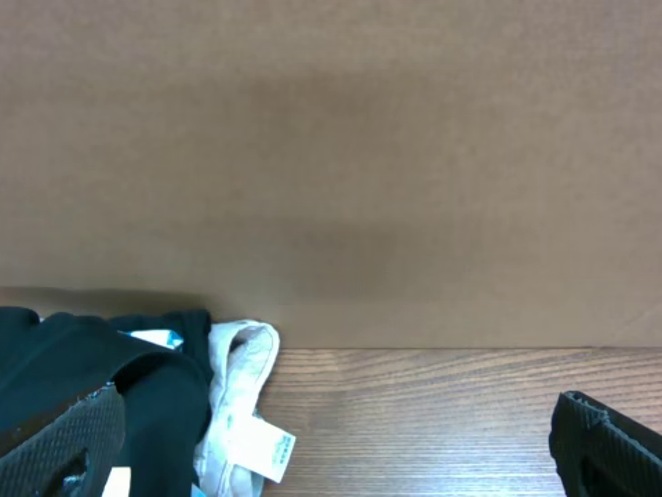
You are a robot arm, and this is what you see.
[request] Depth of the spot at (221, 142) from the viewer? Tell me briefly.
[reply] It's roughly 212 millimeters from the lens.
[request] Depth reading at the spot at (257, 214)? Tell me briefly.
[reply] The spot at (257, 214) sits about 262 millimeters away.
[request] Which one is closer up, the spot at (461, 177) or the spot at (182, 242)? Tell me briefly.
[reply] The spot at (461, 177) is closer.
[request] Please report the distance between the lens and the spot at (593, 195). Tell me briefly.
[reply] Roughly 236 millimeters from the viewpoint.
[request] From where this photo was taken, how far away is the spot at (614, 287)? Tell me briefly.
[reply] I'd say 326 millimeters.
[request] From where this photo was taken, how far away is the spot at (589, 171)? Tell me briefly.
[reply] Looks like 220 millimeters.
